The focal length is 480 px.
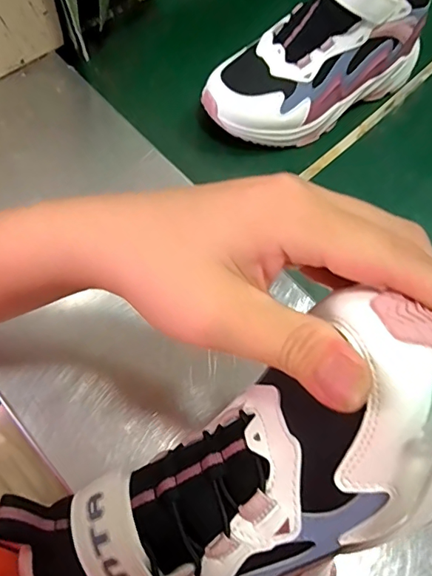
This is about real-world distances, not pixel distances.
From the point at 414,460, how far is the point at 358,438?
0.72 inches

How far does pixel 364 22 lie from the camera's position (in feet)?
1.466

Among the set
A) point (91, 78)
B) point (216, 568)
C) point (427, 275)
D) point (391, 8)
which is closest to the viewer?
point (427, 275)

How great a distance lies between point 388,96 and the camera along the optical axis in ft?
1.808

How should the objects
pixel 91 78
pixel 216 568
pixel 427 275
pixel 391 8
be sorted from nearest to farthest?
1. pixel 427 275
2. pixel 216 568
3. pixel 391 8
4. pixel 91 78

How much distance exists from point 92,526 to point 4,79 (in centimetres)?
45.1

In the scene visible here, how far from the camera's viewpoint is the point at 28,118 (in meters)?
0.456

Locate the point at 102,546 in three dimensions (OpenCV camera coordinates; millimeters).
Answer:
(-44, 100, 182)

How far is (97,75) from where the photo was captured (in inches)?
20.77

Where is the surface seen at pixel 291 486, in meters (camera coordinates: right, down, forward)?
(0.027, 0.070, 0.168)

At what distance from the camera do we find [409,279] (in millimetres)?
151

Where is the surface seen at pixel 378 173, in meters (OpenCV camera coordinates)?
(0.172, -0.121, 0.507)

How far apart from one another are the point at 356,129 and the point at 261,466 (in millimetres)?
447

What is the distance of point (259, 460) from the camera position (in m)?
0.177

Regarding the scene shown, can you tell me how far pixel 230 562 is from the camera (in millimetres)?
181

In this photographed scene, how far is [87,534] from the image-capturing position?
185mm

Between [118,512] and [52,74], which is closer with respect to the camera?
[118,512]

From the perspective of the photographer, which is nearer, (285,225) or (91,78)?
(285,225)

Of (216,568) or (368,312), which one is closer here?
(368,312)

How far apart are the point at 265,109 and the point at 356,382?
1.247 ft

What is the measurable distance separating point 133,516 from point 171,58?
493 mm

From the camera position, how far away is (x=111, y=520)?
18.6cm

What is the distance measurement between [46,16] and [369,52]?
12.43 inches
